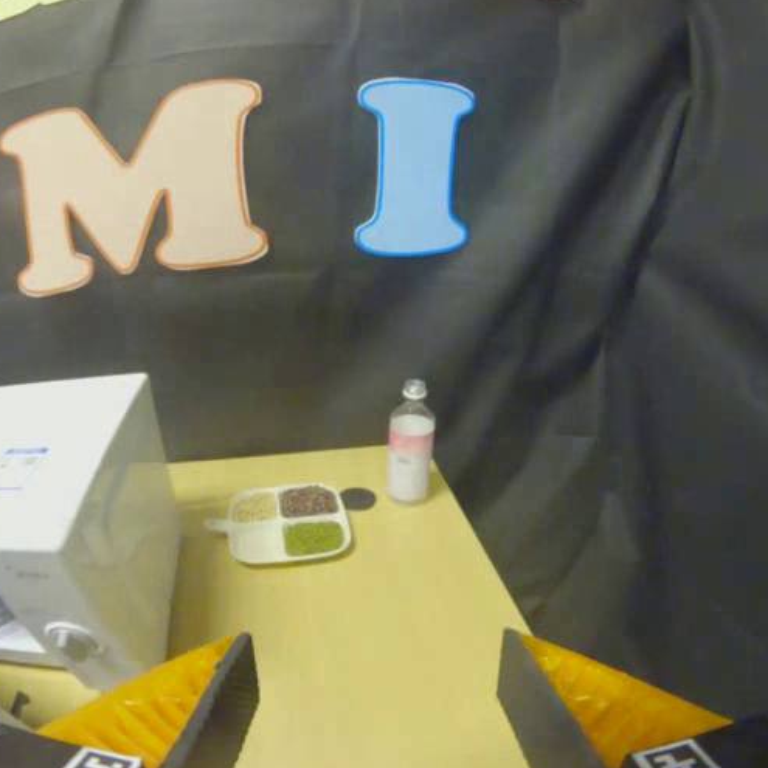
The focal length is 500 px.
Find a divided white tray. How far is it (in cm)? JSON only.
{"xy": [292, 522], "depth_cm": 63.8}
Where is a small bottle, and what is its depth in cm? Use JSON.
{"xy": [410, 444], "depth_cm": 62.6}
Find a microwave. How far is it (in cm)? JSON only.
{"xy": [2, 487], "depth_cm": 30.7}
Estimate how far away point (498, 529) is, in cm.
98.0
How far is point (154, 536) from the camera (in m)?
0.47
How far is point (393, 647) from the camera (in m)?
0.47
